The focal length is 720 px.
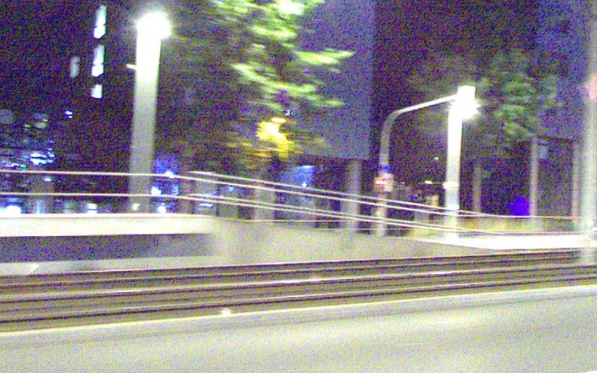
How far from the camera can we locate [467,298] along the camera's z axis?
379 inches

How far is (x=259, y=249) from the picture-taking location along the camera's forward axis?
16.6 metres

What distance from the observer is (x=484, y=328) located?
7.72m

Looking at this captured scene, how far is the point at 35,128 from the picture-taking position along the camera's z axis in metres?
53.4

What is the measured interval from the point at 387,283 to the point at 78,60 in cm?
6178

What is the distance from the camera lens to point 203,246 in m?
15.8

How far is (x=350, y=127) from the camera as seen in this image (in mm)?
49437

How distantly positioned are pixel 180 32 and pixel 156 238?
21.1 m

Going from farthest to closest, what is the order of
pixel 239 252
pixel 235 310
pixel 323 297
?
pixel 239 252
pixel 323 297
pixel 235 310

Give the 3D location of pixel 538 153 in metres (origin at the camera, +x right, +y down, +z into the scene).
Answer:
(19.72, -2.62, 59.86)

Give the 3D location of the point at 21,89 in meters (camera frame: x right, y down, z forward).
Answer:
(-20.79, -7.02, 52.94)

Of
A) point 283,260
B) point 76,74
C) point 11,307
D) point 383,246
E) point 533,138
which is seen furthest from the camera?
point 76,74

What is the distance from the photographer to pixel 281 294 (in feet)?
30.6

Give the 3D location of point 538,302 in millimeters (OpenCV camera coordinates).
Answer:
(3132, 1457, 9508)

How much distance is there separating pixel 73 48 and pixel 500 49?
4484 centimetres

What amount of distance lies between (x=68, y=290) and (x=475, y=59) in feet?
113

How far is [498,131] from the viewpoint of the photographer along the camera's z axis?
38.3 m

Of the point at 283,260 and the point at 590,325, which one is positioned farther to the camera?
the point at 283,260

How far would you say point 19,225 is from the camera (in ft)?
42.7

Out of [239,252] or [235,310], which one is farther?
[239,252]

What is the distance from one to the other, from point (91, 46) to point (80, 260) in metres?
53.6

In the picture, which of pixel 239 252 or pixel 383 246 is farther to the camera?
pixel 383 246

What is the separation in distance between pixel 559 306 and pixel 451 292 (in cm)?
135
